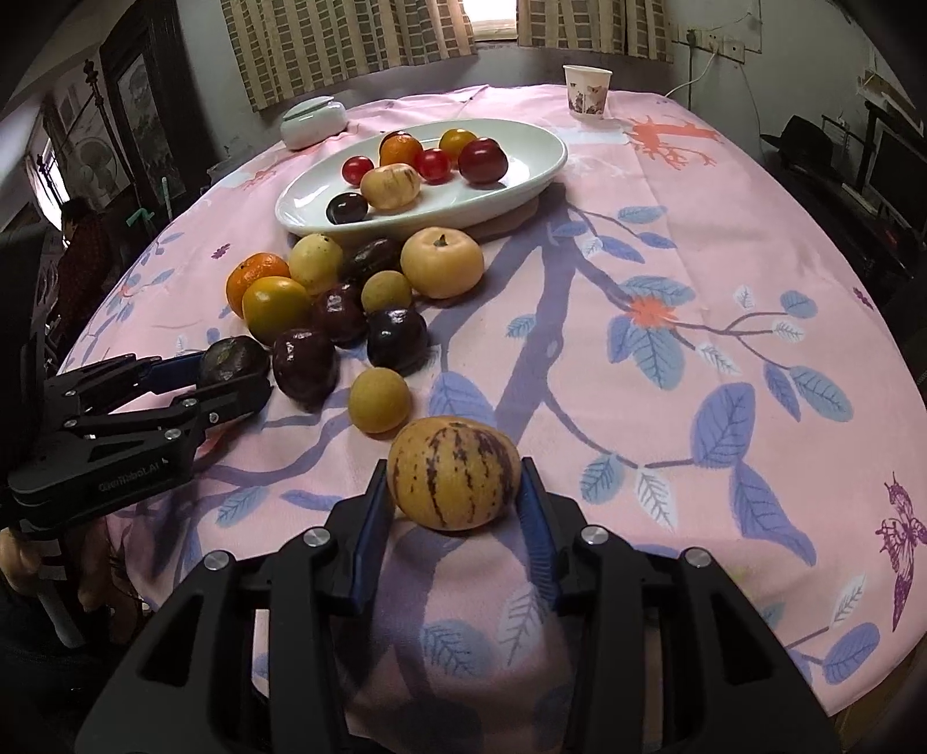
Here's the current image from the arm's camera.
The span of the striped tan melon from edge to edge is 4.0 cm.
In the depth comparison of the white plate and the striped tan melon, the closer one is the striped tan melon.
